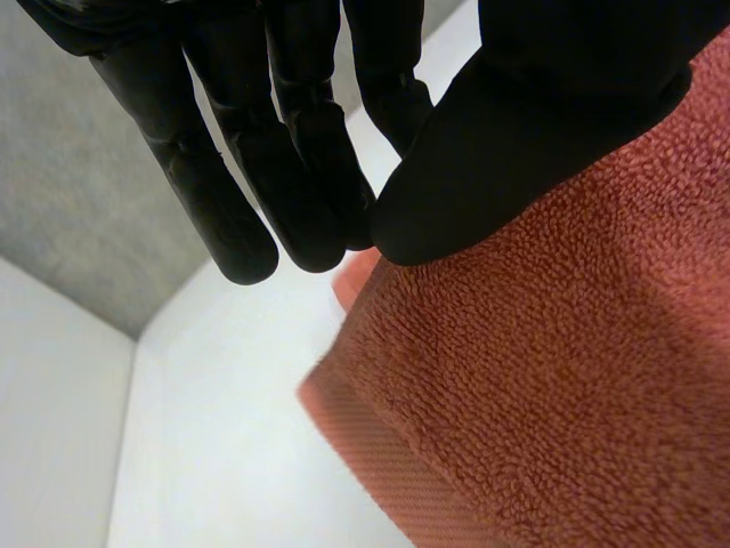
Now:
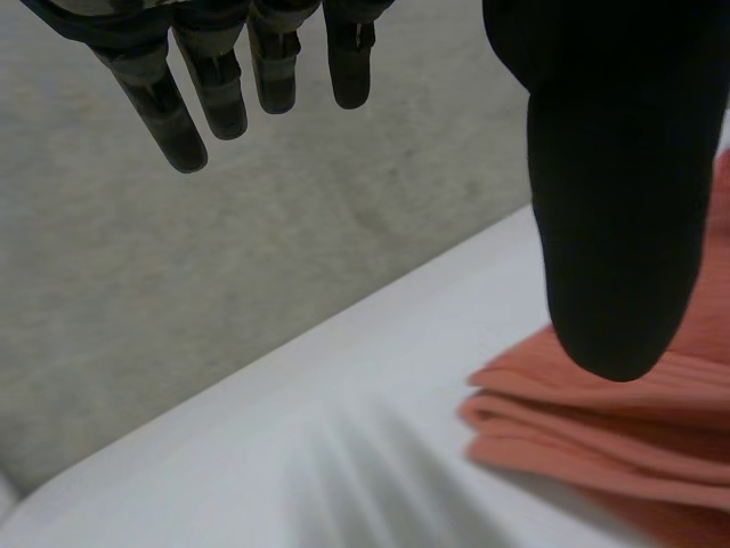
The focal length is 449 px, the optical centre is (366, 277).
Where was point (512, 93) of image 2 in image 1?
out of view
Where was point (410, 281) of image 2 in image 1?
[431, 46]
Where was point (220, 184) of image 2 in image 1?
out of view
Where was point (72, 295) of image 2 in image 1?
[98, 143]
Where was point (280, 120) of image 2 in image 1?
out of view
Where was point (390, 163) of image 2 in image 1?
out of view
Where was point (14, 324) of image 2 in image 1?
[55, 187]
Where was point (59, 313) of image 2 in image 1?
[94, 165]
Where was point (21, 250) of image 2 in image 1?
[24, 106]
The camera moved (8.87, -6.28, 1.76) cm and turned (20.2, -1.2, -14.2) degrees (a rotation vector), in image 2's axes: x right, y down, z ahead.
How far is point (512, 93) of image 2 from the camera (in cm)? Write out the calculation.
Same point in image 1: out of view, so can't triangulate
Depth by eye ~ 74.7 cm
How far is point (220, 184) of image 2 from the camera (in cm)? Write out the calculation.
Same point in image 1: out of view, so can't triangulate
Depth by eye ~ 62.5 cm
